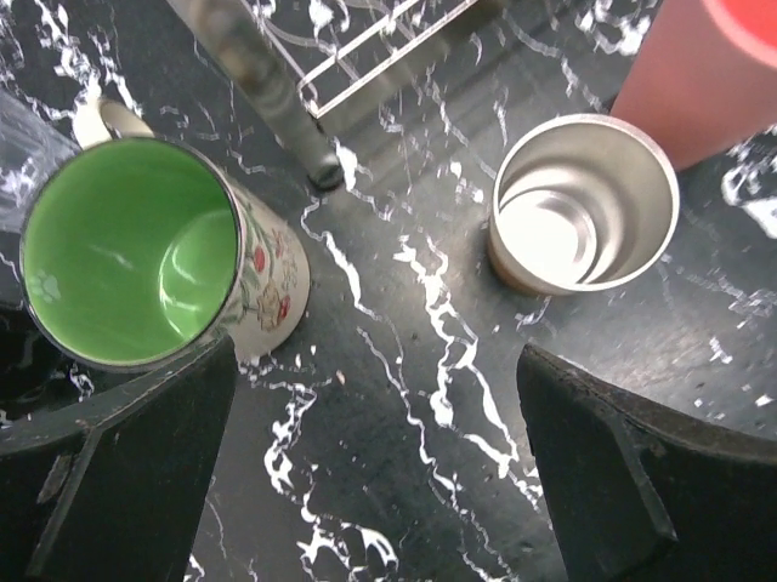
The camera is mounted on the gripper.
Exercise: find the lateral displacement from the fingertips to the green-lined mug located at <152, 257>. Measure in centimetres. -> Should be 13.6 cm to the left.
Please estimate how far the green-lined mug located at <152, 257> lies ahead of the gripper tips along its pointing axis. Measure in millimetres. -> About 118 mm, forward only.
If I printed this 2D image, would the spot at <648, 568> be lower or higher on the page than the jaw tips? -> The spot at <648, 568> is lower in the 2D image.
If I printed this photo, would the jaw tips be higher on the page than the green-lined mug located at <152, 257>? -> No.
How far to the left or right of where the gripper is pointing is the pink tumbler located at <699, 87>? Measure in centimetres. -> Close to 13.0 cm to the right.
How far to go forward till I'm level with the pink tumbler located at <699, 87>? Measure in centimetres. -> 10.5 cm ahead.
